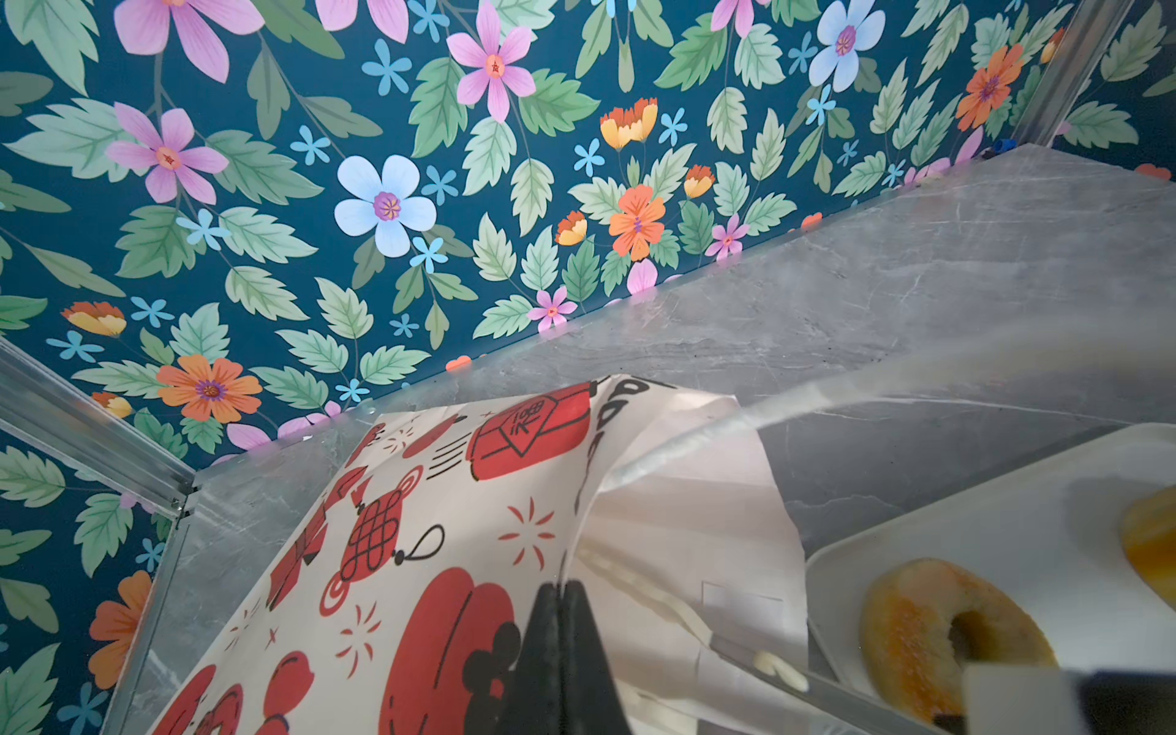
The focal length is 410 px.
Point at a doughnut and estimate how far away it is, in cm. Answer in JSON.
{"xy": [941, 621], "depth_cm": 22.1}
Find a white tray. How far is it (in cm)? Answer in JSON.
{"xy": [1026, 529], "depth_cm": 26.8}
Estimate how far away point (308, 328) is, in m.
0.426
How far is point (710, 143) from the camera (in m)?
0.448
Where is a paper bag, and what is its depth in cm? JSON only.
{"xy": [365, 639], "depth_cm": 13.5}
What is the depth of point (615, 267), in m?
0.502
